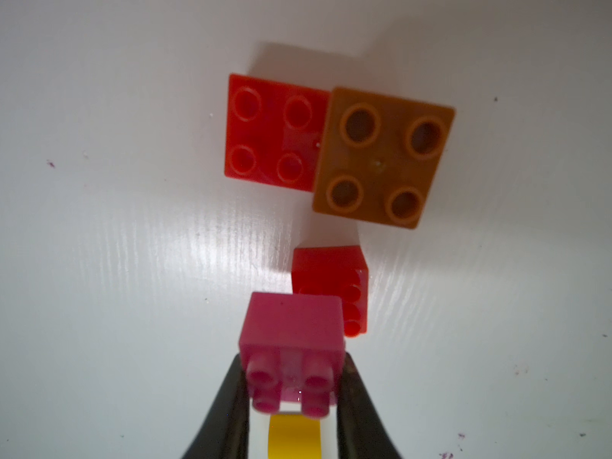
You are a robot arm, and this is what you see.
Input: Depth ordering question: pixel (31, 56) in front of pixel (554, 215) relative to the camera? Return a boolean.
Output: true
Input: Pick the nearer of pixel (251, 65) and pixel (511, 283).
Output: pixel (251, 65)
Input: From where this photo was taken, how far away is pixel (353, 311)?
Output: ~10.7 cm
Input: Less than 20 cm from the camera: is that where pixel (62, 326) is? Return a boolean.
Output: true
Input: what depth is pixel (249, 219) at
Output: ~11.5 cm
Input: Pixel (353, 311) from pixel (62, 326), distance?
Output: ~15.5 cm
